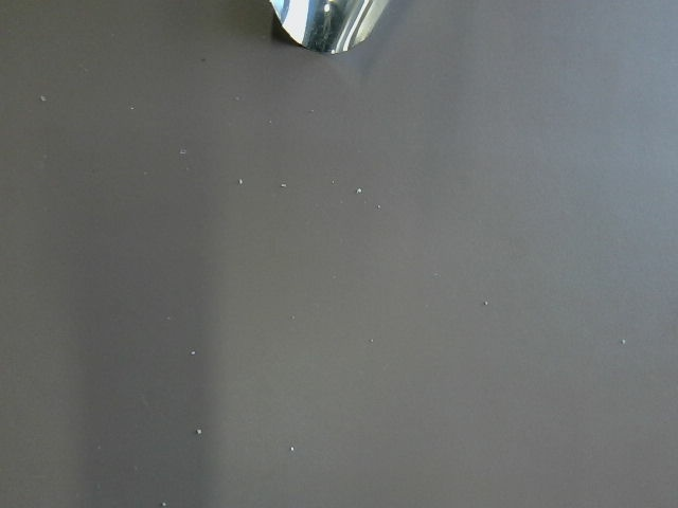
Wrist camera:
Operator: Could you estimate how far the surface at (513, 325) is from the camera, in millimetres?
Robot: 355 mm.
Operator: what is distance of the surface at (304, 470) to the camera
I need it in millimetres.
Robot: 350 mm.
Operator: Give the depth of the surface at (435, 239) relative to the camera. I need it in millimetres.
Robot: 346 mm.
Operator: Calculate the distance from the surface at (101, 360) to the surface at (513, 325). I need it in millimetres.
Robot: 290 mm.
